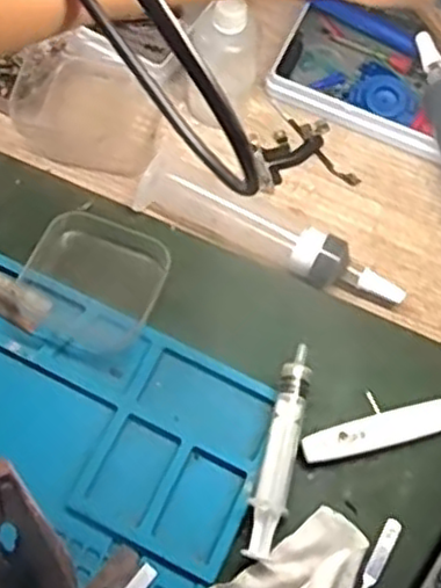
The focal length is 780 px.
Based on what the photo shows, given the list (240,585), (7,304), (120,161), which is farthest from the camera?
(120,161)

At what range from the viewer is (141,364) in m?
0.363

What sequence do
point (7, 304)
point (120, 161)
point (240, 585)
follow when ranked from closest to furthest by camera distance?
point (240, 585) → point (7, 304) → point (120, 161)

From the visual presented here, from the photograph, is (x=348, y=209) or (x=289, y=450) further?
(x=348, y=209)

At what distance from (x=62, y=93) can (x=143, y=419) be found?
182mm

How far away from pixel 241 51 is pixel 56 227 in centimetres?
12.5

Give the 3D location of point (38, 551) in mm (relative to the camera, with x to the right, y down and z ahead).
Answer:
(-49, 69, 212)

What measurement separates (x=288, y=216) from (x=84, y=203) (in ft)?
0.347

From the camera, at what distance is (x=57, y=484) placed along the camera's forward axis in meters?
0.341

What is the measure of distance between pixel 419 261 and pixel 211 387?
128 millimetres

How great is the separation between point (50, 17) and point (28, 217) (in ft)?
0.497

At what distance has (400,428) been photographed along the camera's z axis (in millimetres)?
359

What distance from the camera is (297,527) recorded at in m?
0.344

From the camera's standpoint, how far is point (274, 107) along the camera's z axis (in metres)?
0.430

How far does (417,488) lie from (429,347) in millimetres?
68

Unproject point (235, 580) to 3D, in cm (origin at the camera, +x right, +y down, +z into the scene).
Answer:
(0.6, 11.8, 32.9)

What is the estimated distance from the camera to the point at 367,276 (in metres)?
0.380

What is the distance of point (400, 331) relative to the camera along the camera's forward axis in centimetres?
38.5

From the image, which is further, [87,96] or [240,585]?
[87,96]

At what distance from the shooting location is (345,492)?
0.352 m

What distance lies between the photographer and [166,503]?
0.339 metres

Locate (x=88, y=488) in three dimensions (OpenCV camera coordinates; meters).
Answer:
(-0.057, 0.084, 0.340)

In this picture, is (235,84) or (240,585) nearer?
(240,585)
